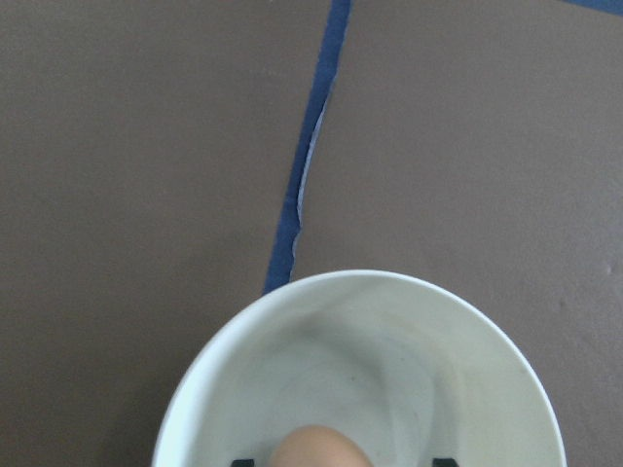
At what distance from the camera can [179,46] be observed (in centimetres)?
20.5

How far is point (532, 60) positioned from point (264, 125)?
0.134m

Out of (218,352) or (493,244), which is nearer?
(218,352)

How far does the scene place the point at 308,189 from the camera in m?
0.196

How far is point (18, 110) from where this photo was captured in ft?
0.632

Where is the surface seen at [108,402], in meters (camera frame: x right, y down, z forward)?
(-0.078, 0.063, 0.172)

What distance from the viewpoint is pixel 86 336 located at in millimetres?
176

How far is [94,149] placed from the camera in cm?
19.2

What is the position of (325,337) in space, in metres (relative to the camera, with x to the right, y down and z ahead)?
(0.005, 0.040, 0.180)

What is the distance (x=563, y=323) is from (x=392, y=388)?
8.0 cm

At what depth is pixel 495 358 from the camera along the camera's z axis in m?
0.150

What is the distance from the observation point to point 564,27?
0.733 ft

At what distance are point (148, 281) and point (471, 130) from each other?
0.514ft

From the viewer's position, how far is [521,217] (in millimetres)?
202

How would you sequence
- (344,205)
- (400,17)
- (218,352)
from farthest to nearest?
(400,17), (344,205), (218,352)

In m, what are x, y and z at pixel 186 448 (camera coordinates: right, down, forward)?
(-0.041, 0.069, 0.146)

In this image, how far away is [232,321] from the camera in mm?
135

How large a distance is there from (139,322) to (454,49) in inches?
7.37

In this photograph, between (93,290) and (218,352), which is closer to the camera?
(218,352)

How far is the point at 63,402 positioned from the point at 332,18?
0.200m

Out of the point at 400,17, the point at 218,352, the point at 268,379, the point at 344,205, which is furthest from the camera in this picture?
the point at 400,17

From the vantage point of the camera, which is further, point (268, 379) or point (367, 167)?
point (367, 167)
